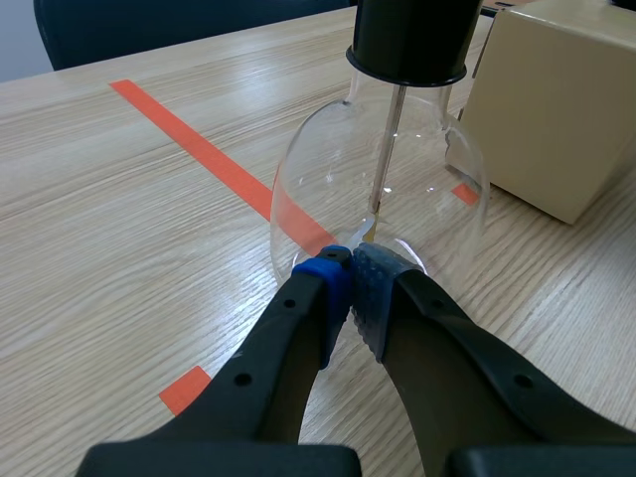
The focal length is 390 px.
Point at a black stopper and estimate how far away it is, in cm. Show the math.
Pixel: (409, 42)
Opposite edges: (353, 43), (468, 43)
Apparent size = 468 - 353 = 115 px
Real size: about 3.5 cm
Depth = focal length * real size / apparent size = 390 * 3.5 / 115 = 11.9 cm
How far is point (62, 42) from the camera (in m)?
0.414
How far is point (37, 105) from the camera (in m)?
0.337
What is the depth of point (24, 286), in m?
0.201
